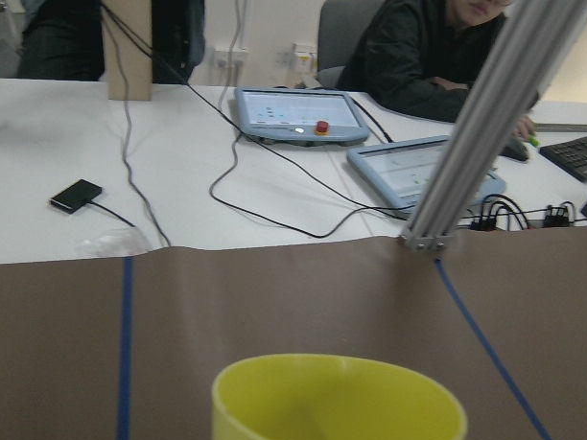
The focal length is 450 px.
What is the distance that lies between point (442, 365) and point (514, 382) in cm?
8.2

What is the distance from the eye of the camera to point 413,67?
116.2 cm

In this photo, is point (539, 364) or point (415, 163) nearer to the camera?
point (539, 364)

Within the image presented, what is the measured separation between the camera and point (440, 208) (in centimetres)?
57.5

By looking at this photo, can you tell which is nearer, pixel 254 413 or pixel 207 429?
pixel 254 413

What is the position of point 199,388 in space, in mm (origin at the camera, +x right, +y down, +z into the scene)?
(-90, 161, 423)

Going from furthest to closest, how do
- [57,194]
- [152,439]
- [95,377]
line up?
[57,194] > [95,377] > [152,439]

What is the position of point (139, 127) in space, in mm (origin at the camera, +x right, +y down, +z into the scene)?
(-325, -194, 939)

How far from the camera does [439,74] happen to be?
126.4 centimetres

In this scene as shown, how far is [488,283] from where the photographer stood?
60.3 cm

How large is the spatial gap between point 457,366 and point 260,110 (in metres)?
0.712

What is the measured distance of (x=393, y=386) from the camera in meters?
0.179

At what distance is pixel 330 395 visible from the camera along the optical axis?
0.607 ft

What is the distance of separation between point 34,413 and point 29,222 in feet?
1.299

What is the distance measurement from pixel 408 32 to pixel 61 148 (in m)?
0.878

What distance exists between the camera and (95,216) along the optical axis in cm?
72.4

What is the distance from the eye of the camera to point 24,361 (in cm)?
41.3

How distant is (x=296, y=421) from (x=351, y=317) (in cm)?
34.2

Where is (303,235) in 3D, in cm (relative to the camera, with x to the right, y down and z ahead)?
(1.8, 2.7, 77.9)

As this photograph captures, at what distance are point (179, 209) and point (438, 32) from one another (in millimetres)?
874

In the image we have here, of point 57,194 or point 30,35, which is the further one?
point 30,35

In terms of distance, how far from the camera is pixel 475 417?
0.449 metres

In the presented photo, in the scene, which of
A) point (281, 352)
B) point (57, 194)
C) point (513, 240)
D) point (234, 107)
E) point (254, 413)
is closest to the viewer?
point (254, 413)
